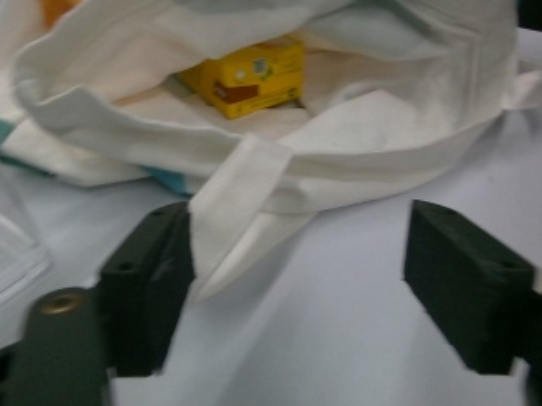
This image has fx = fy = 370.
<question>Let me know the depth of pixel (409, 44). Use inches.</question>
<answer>10.4 in</answer>
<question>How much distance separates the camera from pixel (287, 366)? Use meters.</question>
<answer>0.146 m</answer>
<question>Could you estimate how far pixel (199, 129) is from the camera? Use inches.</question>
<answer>7.0 in</answer>
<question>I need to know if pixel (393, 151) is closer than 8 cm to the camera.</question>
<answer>No</answer>
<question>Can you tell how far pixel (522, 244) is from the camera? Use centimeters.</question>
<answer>20.3 cm</answer>
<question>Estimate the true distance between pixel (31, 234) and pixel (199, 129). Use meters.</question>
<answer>0.099 m</answer>
